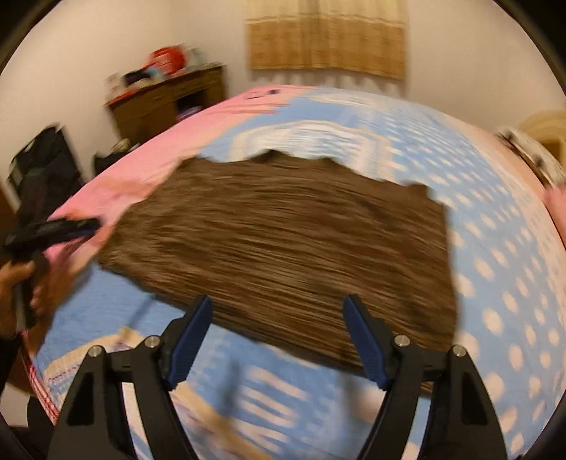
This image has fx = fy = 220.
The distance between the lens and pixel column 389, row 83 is 55.5 in.
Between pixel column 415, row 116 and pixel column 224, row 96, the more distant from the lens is pixel column 224, row 96.
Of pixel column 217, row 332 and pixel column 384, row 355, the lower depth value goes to pixel column 384, row 355.
